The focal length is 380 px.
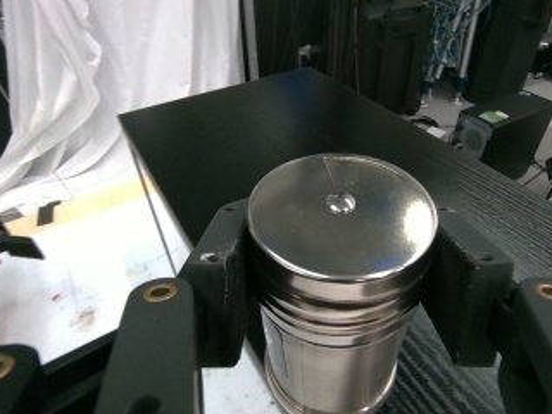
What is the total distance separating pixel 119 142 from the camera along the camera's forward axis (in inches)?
69.49

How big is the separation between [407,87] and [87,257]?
194.6 centimetres

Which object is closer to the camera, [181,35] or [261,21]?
[181,35]

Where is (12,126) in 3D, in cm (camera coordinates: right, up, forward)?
(-106.5, 32.6, 157.8)

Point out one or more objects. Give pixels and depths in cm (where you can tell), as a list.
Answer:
- small black raised table (263, 130): 30.0 cm
- shiny steel canister (338, 278)

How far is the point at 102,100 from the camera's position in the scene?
168.6cm

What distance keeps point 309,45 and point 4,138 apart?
1.51 metres

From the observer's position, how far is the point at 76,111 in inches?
63.84

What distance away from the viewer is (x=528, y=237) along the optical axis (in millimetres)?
198

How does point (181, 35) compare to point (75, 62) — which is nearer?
point (75, 62)

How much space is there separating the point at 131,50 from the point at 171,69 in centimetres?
17.5

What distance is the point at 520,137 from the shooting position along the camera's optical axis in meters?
1.47

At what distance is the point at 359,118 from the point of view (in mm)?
311

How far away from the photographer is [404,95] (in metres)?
2.06

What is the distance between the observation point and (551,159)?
4.309 ft

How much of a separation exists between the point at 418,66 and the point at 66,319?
6.657 ft

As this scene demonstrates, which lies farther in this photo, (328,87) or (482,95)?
(482,95)

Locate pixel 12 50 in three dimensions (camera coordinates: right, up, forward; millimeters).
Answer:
(-974, 581, 1443)
